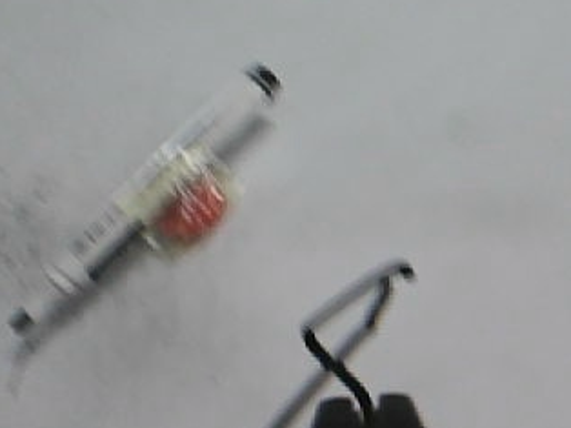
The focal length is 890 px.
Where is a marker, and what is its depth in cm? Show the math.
Position in the image: (228, 122)
Edges: (9, 323), (276, 79)
Size in the image = sqrt((276 - 9)**2 + (323 - 79)**2) = 362 px
Real size ~ 14.6 cm
Distance from the camera = focal length * real size / size in the image = 890 * 14.6 / 362 = 35.9 cm
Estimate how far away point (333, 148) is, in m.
0.356
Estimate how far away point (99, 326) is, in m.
0.338
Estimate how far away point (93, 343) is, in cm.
33.5
